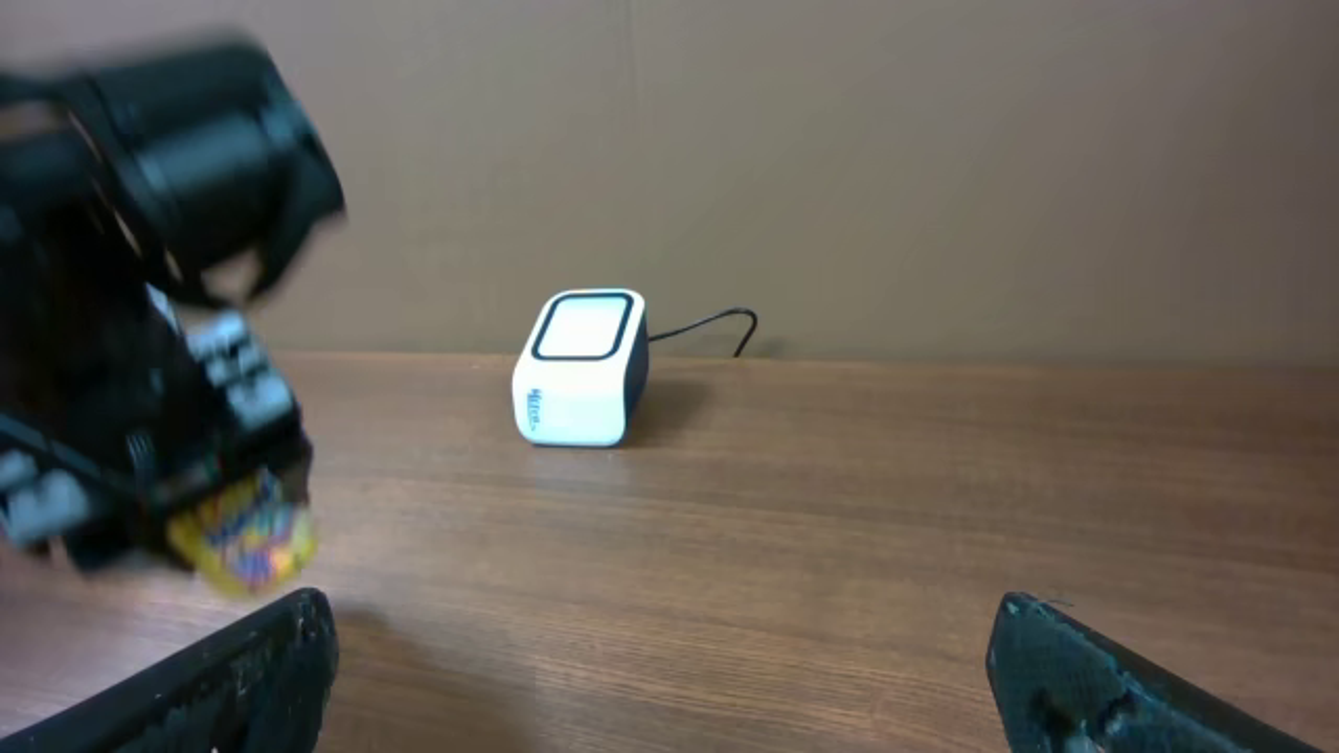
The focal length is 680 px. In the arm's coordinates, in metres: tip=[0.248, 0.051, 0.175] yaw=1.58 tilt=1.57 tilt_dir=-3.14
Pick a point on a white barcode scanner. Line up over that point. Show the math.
White barcode scanner: pixel (578, 377)
Going straight down, the gripper lands: below the picture
Offset right in the picture ≈ -0.076 m
Offset up in the picture ≈ 0.386 m
Picture right, in the arm's axes = (cos(yaw), sin(yaw)) = (cos(1.58), sin(1.58)) = (-0.009, 1.000)
Picture up, in the arm's axes = (-sin(yaw), cos(yaw)) = (-1.000, -0.009)
Move = offset right × picture right + offset up × picture up = -0.076 × (-0.009, 1.000) + 0.386 × (-1.000, -0.009) = (-0.385, -0.079) m
Target = tip + move = (0.248, 0.051) + (-0.385, -0.079) = (-0.137, -0.028) m
Length of the move = √((-0.385)² + (-0.079)²) = 0.393 m
Lined up before the move (within 0.02 m)? 0.393 ≥ 0.02, so no
